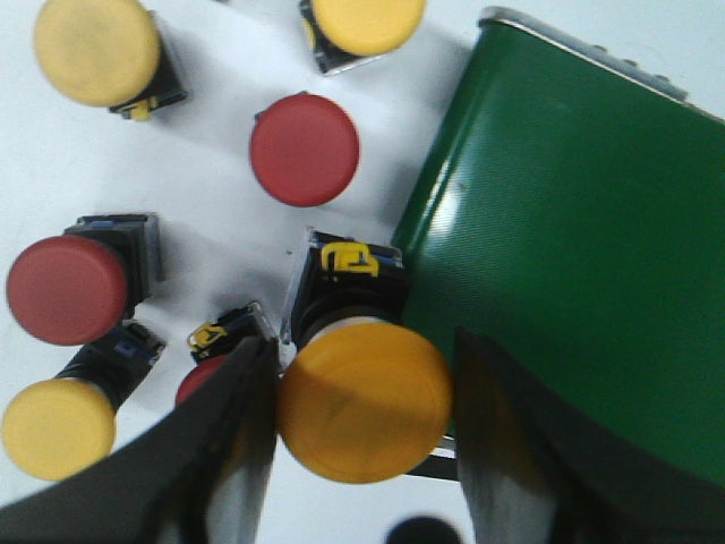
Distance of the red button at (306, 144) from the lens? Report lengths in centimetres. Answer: approx. 19.1 centimetres
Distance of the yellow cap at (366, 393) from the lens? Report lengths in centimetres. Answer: approx. 11.6 centimetres
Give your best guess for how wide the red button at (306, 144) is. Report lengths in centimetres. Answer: approx. 3.7 centimetres
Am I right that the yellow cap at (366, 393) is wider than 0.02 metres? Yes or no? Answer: yes
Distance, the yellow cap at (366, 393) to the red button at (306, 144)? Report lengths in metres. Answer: approx. 0.102 metres
